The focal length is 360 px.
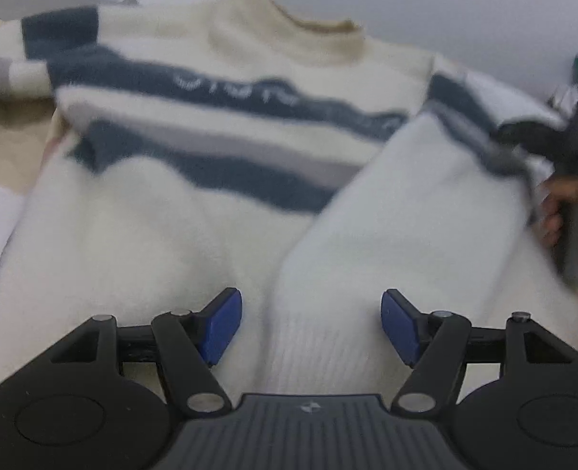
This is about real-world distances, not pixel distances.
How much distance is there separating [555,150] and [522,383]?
313 millimetres

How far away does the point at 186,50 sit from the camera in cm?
36.0

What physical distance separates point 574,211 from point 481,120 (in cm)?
23.2

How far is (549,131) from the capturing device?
267mm

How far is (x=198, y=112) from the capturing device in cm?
23.4

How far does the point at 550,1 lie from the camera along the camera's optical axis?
83.9 centimetres

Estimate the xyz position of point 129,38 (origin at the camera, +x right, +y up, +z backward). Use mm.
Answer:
(-184, 217, -338)

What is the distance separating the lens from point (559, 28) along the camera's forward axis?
35.43 inches

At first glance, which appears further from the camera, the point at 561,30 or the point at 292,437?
the point at 561,30

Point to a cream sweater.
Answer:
[198,180]

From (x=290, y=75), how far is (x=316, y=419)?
396 millimetres

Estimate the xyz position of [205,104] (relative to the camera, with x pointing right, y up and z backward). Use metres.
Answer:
(-0.060, 0.091, -0.242)

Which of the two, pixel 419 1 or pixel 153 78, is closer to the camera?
pixel 153 78

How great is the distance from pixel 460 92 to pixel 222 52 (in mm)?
345

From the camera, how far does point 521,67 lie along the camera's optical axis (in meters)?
1.055

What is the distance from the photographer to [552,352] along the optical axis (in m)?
0.072

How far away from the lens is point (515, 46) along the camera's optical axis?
39.56 inches

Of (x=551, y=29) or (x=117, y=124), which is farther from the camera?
(x=551, y=29)
